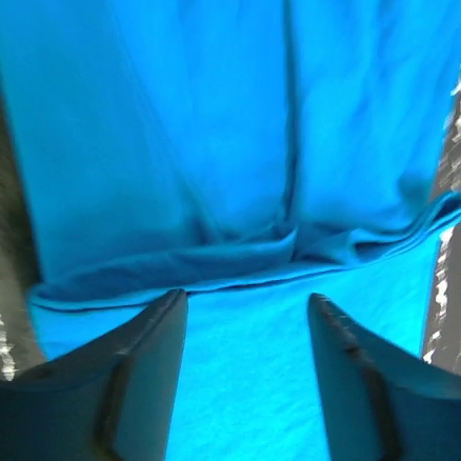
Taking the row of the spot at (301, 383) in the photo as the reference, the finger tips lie above it.
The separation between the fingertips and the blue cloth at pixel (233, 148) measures 7 centimeters.
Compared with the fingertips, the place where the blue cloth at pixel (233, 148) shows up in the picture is higher.
